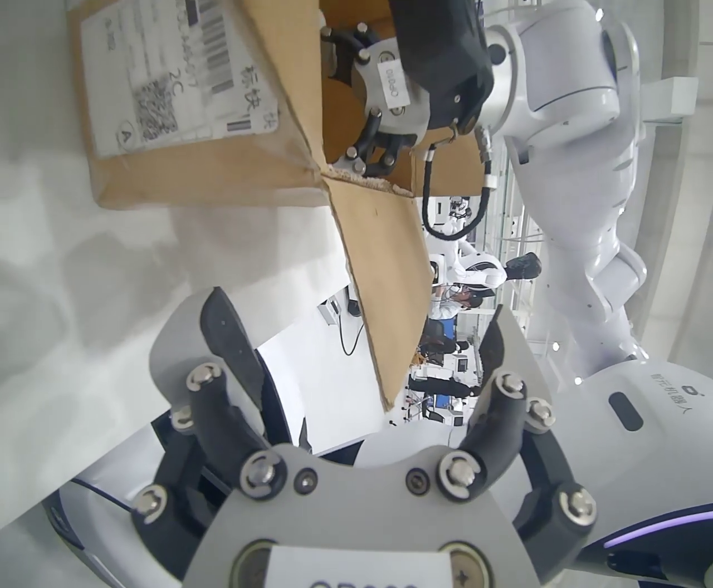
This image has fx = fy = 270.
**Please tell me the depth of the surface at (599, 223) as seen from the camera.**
0.272 m

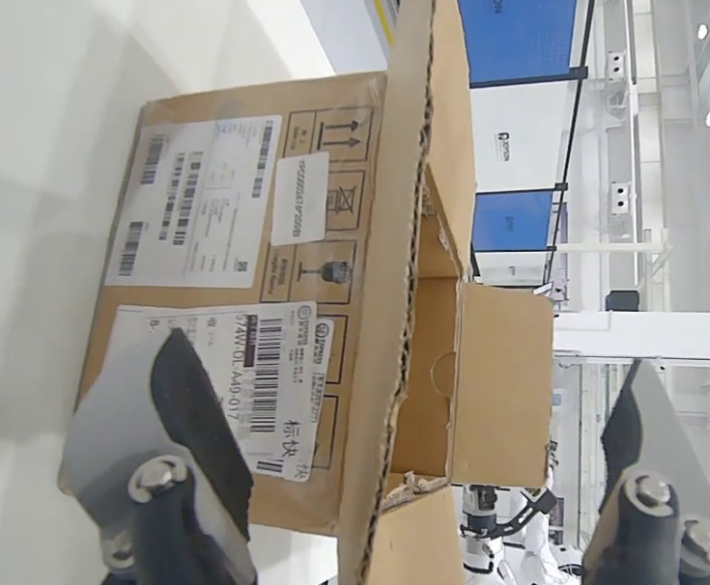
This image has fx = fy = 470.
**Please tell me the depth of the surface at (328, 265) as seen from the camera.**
0.231 m

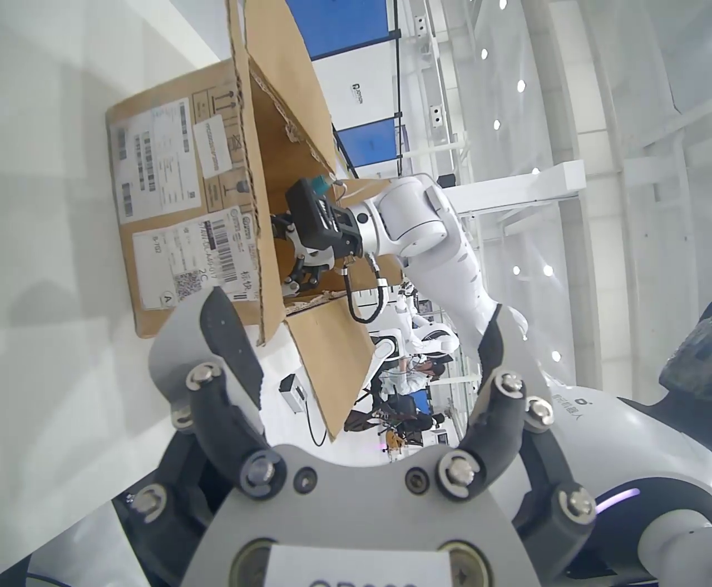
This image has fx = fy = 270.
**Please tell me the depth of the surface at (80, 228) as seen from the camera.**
0.215 m

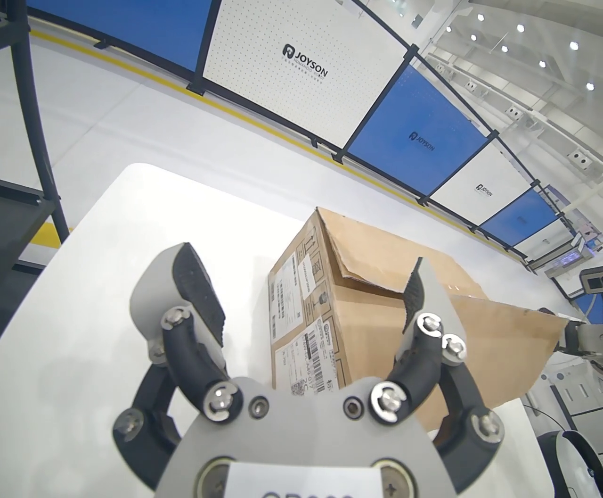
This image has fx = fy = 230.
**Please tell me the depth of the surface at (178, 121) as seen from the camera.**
1.506 m

